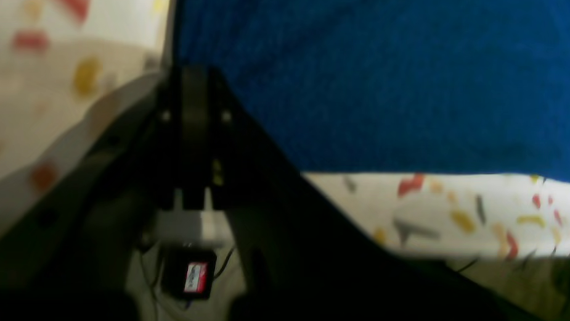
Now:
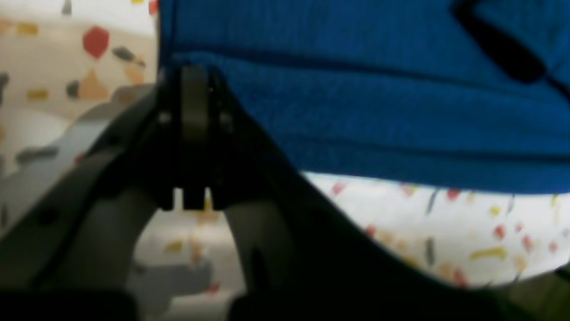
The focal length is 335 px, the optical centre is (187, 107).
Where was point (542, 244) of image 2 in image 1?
[569, 222]
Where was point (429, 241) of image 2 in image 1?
[478, 198]
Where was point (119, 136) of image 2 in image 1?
on the gripper
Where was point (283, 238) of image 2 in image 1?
on the gripper
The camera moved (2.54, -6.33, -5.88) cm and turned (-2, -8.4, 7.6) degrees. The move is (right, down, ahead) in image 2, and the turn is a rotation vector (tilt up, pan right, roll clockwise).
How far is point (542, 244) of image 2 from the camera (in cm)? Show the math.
Same point in image 1: (569, 222)
Lens distortion: too large to triangulate
Depth by eye ≈ 21.8 cm
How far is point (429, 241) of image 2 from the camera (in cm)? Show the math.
Same point in image 1: (478, 198)
Lens distortion: small
Without the rotation = (478, 198) rotated by (2, 8.4, -7.6) degrees = (586, 150)
Disparity in x = 586 - 429 = 157 px
Pixels from centre = 586 - 187 = 399 px
Depth = (focal length * move right - pixels from centre * move ahead) / disparity = (335 * 2.54 - 399 * (-5.88)) / 157 = (850.9 - (-2346.12)) / 157 = 3197.02 / 157 = 20.4 cm
